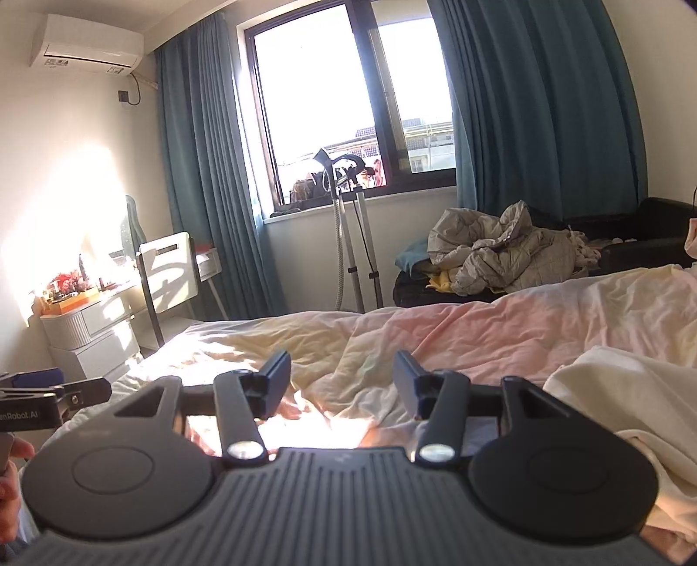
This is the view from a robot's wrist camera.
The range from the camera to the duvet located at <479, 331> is 60.5cm.
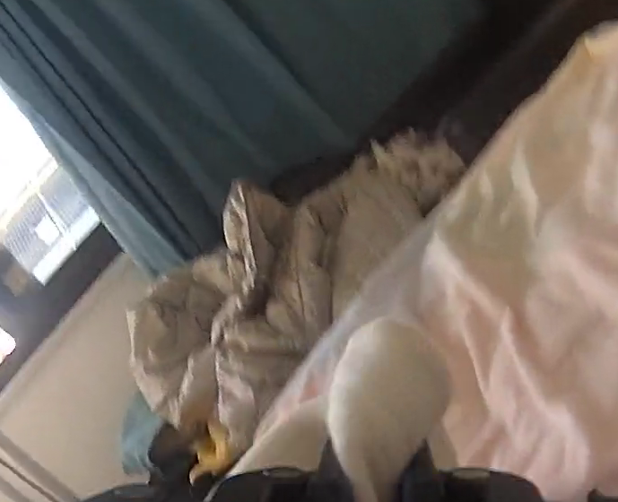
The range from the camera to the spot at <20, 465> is 122.0cm.
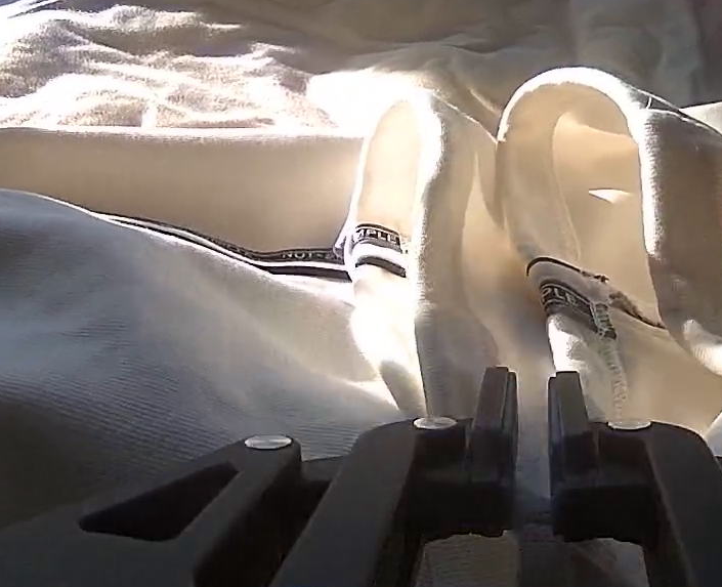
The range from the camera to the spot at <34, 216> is 22.6cm.
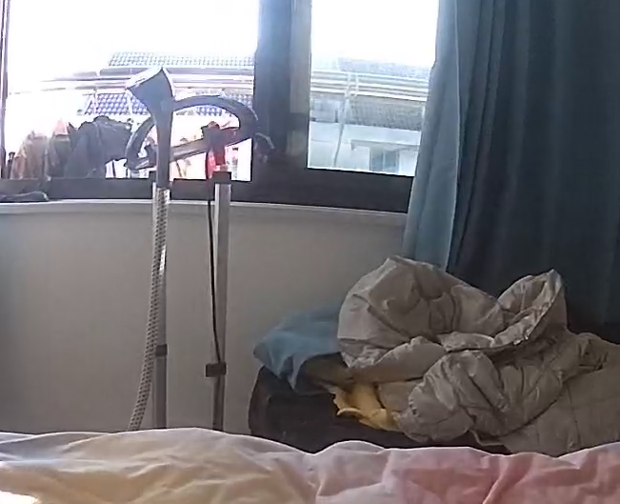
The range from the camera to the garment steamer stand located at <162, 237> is 147.7cm.
